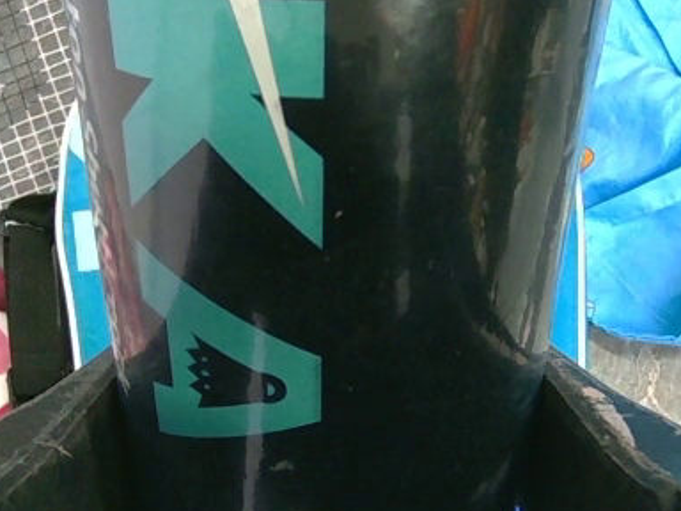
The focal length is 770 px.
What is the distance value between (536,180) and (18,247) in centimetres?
29.1

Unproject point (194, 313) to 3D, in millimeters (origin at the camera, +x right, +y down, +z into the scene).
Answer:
(-17, 7, 90)

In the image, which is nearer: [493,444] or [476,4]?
[476,4]

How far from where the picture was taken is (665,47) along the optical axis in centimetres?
39.2

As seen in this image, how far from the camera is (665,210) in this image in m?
0.361

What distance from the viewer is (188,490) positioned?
0.347ft

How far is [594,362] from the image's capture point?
35.9 cm

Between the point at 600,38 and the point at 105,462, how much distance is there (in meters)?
0.086

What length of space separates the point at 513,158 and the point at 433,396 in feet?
0.101

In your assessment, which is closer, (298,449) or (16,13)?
(298,449)

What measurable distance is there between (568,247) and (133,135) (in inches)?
11.64

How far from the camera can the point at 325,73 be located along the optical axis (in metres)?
0.074

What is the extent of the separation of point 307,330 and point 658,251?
0.317m

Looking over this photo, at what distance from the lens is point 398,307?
0.286 feet

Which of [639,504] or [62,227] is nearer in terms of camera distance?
[639,504]

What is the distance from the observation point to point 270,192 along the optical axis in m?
0.080

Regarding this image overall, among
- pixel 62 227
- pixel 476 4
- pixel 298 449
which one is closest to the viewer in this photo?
pixel 476 4

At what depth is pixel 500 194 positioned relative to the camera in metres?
0.085

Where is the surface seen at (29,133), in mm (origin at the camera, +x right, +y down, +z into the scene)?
(-157, -61, 386)

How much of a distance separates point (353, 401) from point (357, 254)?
20mm

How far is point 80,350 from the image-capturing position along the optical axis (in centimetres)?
32.4

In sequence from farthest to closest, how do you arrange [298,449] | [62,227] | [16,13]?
1. [16,13]
2. [62,227]
3. [298,449]

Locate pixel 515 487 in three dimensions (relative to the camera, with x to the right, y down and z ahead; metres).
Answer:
(0.026, 0.035, 0.116)
